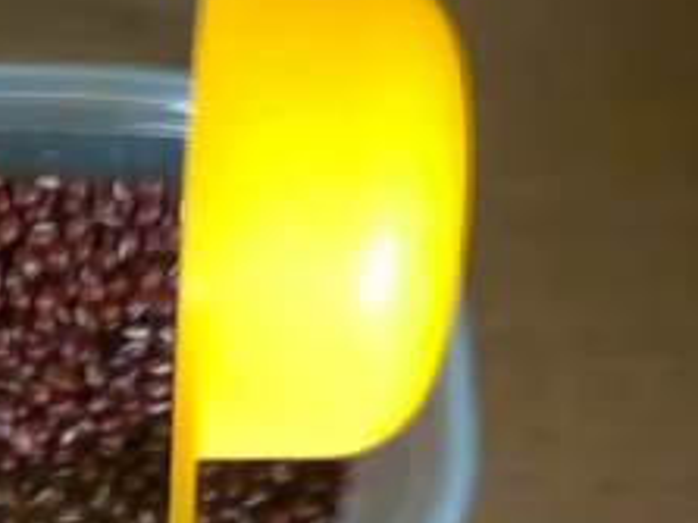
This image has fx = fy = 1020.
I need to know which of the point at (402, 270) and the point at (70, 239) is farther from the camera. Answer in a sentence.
Ranking the point at (402, 270) and the point at (70, 239) by depth, the farther comes out as the point at (70, 239).

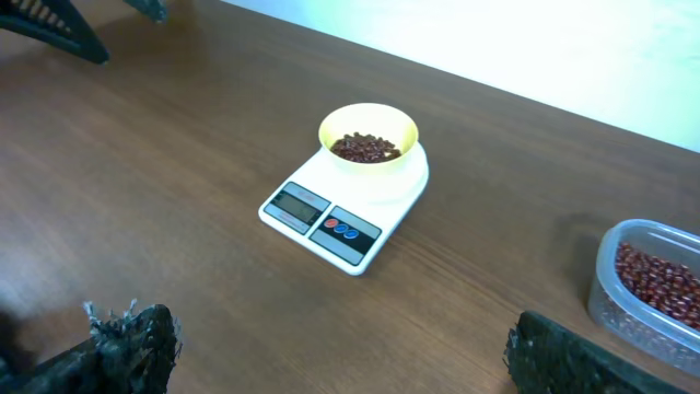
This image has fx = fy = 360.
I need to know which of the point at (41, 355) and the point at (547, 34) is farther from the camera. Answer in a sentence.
Ranking the point at (41, 355) and the point at (547, 34) by depth, the farther comes out as the point at (547, 34).

